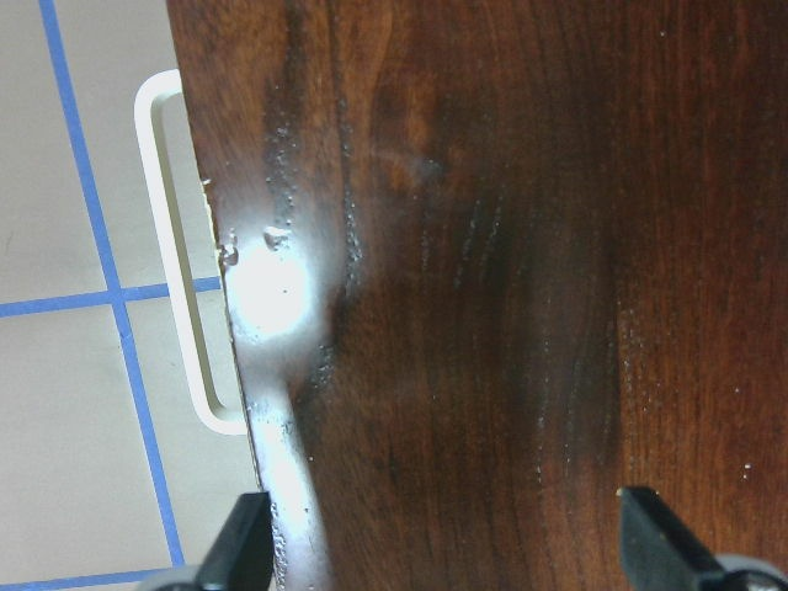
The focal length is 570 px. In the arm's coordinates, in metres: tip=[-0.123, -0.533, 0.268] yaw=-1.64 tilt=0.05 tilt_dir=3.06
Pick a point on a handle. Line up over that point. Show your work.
Handle: pixel (160, 86)
Spot straight below the gripper: (430, 417)
Gap right in the picture: about -0.111 m
Gap up in the picture: about 0.134 m
Picture right, in the arm's axes = (cos(yaw), sin(yaw)) = (cos(-1.64), sin(-1.64)) = (-0.069, -0.998)
Picture up, in the arm's axes = (-sin(yaw), cos(yaw)) = (0.998, -0.069)
Move = gap right * picture right + gap up * picture up = -0.111 * (-0.069, -0.998) + 0.134 * (0.998, -0.069) = (0.141, 0.102) m
New position = tip + move = (-0.123, -0.533) + (0.141, 0.102) = (0.018, -0.431) m
Length of the move = sqrt(0.141^2 + 0.102^2) = 0.174 m
Lined up to begin with (within 0.02 m)? 0.174 >= 0.02, so no
